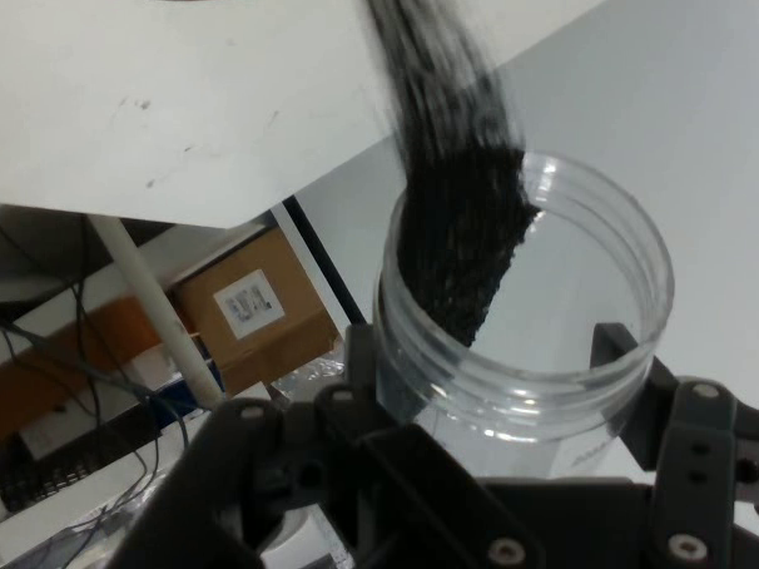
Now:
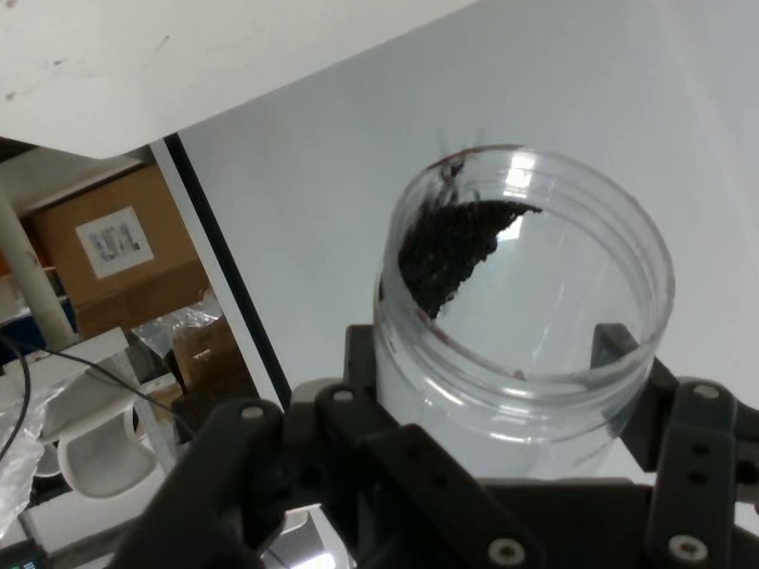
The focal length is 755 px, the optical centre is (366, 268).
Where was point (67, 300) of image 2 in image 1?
[212, 362]
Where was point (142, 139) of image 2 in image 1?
[261, 205]
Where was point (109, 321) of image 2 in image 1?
[251, 378]
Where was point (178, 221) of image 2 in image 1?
[304, 277]
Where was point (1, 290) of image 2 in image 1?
[154, 359]
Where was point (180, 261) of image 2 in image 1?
[309, 314]
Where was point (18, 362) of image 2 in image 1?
[177, 423]
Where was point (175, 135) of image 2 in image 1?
[292, 198]
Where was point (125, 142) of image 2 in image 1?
[250, 210]
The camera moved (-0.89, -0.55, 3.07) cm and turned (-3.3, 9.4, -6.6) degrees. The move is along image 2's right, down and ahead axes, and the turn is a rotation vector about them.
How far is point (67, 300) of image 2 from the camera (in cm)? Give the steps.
In image 1: (212, 362)
Lens distortion: small
With the camera's turn undone = (212, 362) rotated by (3.3, -9.4, 6.6) degrees = (71, 295)
Parallax in y = 295 - 300 = -5 px, too small to triangulate
Depth ≈ 128.9 cm
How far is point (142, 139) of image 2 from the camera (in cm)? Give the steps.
In image 1: (261, 205)
Lens distortion: small
With the camera's turn undone = (261, 205) rotated by (3.3, -9.4, 6.6) degrees = (141, 138)
Parallax in x = 141 - 142 = -1 px, too small to triangulate
Depth ≈ 71.7 cm
